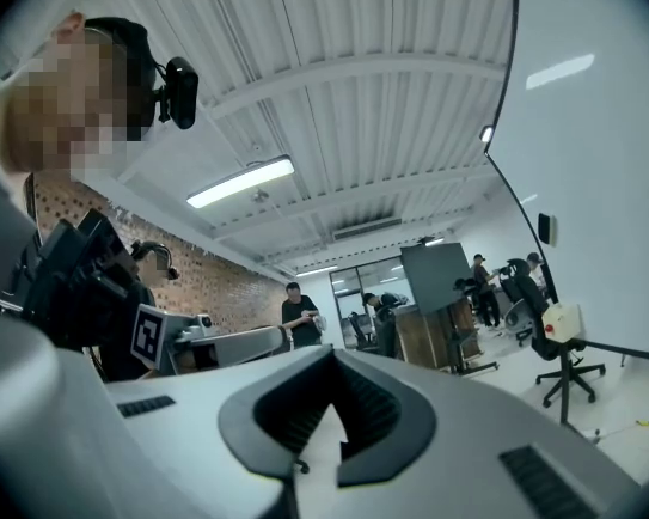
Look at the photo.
- Find which of the surface at <317, 279> and the surface at <416, 226> lies farther from the camera.
- The surface at <317, 279>
- Depth estimate for the surface at <500, 256>, please. In m, please. Round it.
- 3.1 m
- So how far away from us is the surface at <377, 316> in this picture? In m, please. Round it.
- 1.7 m
- Find the depth of the surface at <381, 244>. In m, please. Round it.
- 4.5 m
- Which sits closer to the camera, the surface at <262, 282> or the surface at <293, 177>, in this frame?
- The surface at <293, 177>
